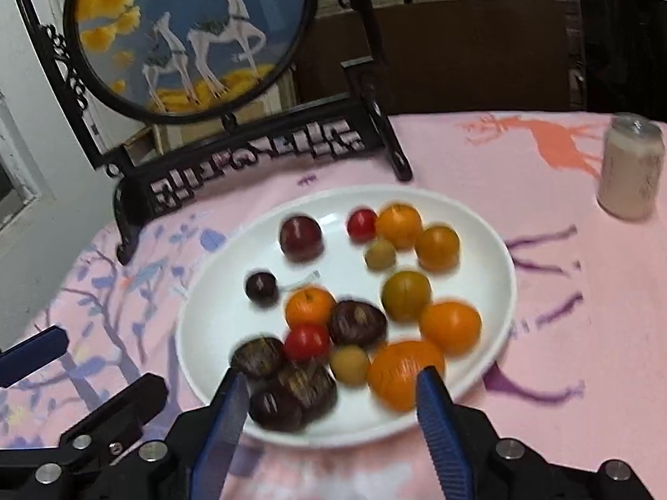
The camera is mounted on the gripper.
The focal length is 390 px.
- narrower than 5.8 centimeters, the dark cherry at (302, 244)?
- Yes.
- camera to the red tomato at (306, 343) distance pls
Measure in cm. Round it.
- 24 centimeters.
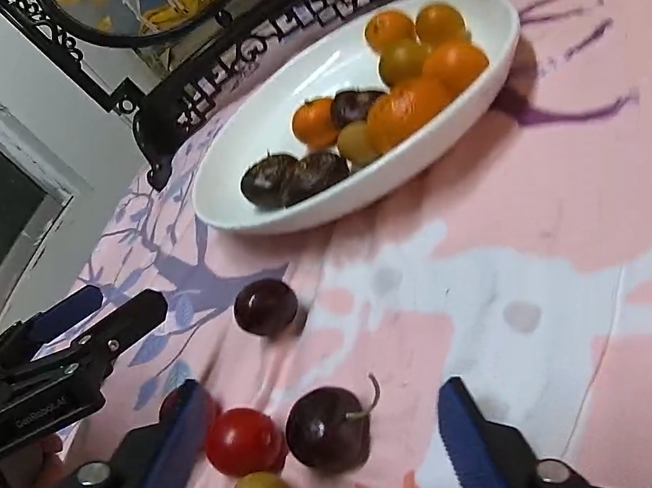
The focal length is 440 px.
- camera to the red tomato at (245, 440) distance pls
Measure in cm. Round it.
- 16 centimeters.
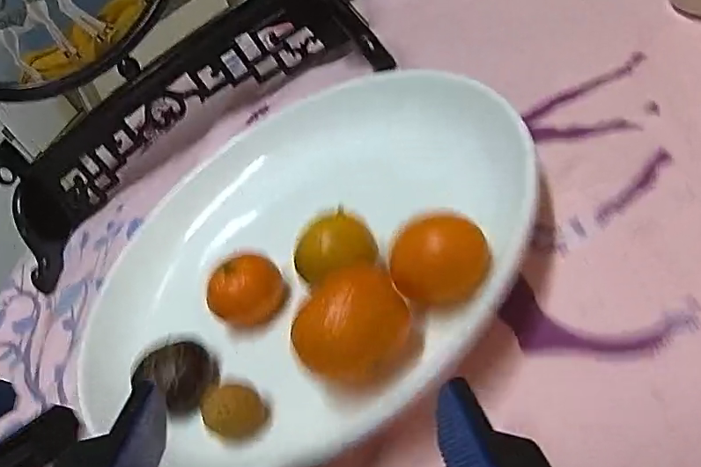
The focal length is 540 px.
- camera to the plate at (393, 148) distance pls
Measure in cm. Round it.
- 30 centimeters.
